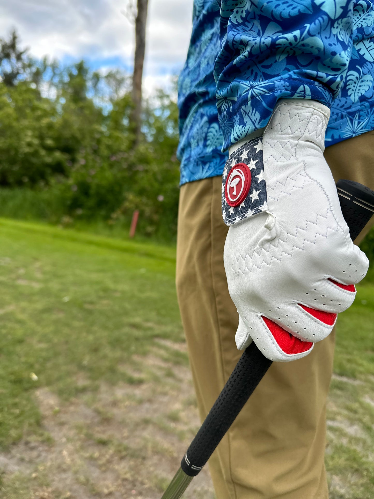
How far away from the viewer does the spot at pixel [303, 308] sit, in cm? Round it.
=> 35
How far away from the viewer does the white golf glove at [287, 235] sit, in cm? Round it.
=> 34
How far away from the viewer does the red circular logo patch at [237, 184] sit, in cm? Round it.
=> 36
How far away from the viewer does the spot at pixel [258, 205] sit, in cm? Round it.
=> 35
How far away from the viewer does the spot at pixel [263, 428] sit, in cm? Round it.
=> 42
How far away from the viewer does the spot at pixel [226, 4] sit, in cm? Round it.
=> 36
